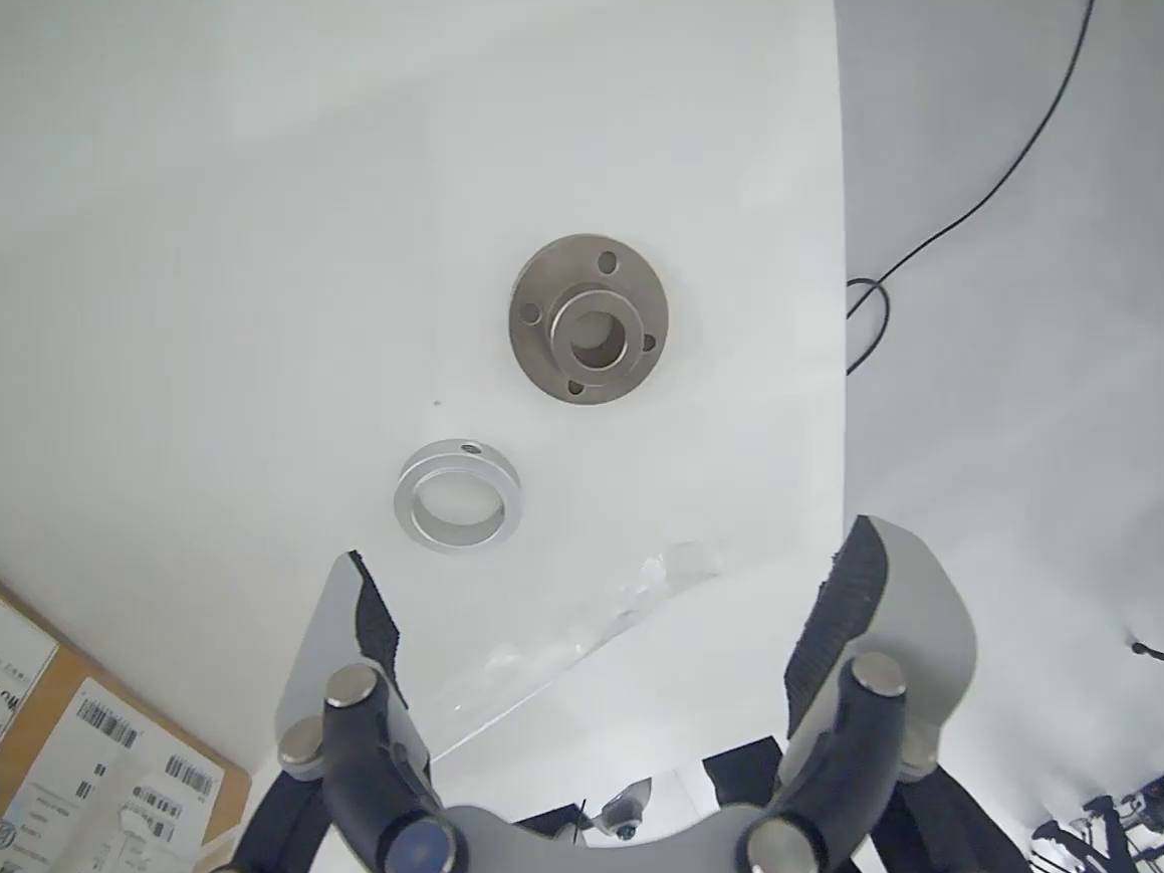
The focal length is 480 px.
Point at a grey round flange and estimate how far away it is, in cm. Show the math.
Pixel: (471, 458)
Edge pixels: (395, 506), (519, 485)
Size in pixels = √((519 - 395)² + (506 - 485)²) = 126 px
Actual size ≈ 5.1 cm
Depth = focal length · actual size / size in pixels = 480 · 5.1 / 126 = 19.4 cm
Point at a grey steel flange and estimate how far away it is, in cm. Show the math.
Pixel: (587, 306)
Edge pixels: (588, 235), (588, 404)
Size in pixels = 404 - 235 = 169 px
Actual size ≈ 5.6 cm
Depth = focal length · actual size / size in pixels = 480 · 5.6 / 169 = 15.9 cm
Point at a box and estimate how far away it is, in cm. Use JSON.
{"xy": [96, 730], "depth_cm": 21.1}
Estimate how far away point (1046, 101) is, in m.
0.680
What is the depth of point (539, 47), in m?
0.122
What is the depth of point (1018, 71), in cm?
65.3
